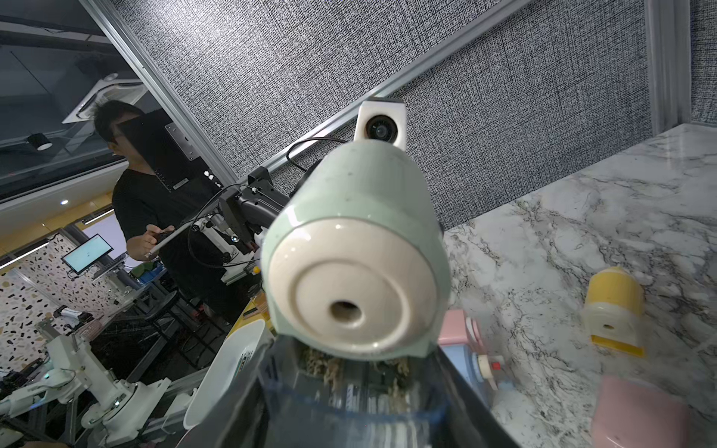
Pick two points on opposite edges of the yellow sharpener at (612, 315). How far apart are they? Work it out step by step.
True size ~ 10.0 cm
Edges: (612, 267), (613, 348)
Size in the image = sqrt((613 - 612)**2 + (348 - 267)**2) = 81 px
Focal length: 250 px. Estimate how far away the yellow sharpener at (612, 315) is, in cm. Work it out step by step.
Depth = focal length * true size / size in the image = 250 * 10.0 / 81 = 30.9 cm
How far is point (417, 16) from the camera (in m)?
0.568
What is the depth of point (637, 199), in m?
0.474
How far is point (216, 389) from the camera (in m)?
0.653
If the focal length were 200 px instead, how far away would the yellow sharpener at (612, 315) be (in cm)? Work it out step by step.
Depth = focal length * true size / size in the image = 200 * 10.0 / 81 = 24.7 cm
